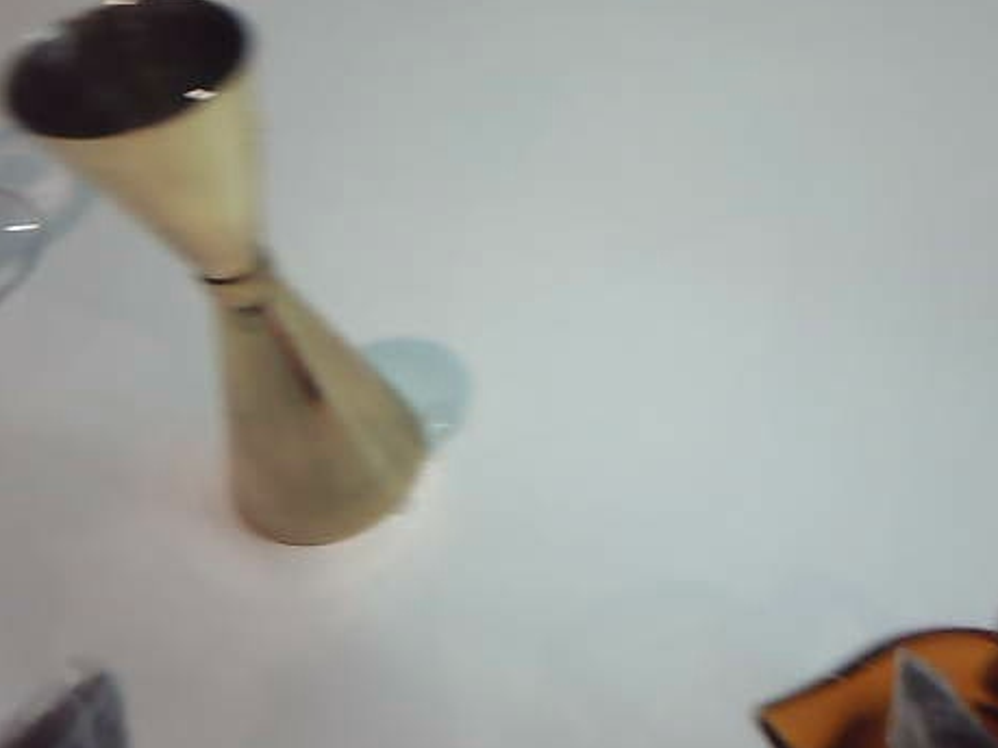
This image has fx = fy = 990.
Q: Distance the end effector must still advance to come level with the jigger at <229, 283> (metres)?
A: 0.114
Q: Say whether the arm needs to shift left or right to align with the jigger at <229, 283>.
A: left
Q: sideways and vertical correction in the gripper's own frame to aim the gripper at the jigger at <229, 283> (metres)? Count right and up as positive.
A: [-0.071, -0.024]
